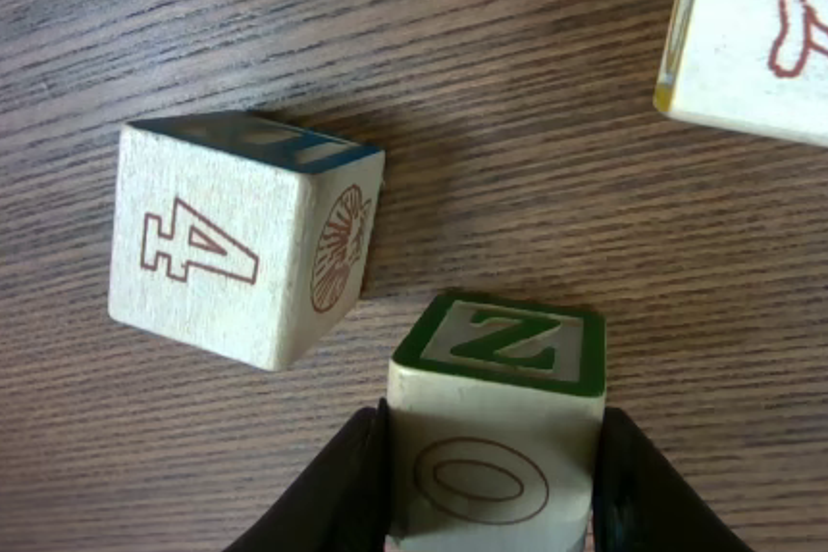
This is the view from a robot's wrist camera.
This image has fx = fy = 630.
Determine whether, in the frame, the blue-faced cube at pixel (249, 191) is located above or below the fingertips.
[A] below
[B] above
B
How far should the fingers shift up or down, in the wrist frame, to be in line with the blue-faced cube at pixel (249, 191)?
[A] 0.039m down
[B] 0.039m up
B
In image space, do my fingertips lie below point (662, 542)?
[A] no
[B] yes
A
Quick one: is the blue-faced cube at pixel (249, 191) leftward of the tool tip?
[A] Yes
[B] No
A
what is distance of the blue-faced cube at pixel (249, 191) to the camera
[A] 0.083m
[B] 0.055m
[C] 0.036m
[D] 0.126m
A
